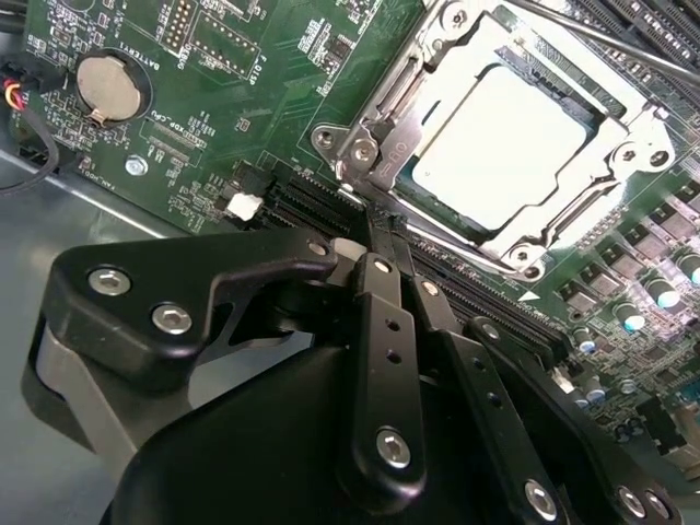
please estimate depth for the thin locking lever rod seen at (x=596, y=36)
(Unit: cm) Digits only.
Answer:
12.1
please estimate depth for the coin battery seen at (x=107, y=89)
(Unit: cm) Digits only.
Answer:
13.5
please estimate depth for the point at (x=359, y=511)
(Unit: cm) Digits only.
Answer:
5.9
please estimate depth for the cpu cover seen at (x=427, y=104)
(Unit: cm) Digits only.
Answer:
13.0
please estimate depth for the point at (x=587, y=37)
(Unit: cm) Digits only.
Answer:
12.1
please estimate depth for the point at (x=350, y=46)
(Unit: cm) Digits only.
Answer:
12.9
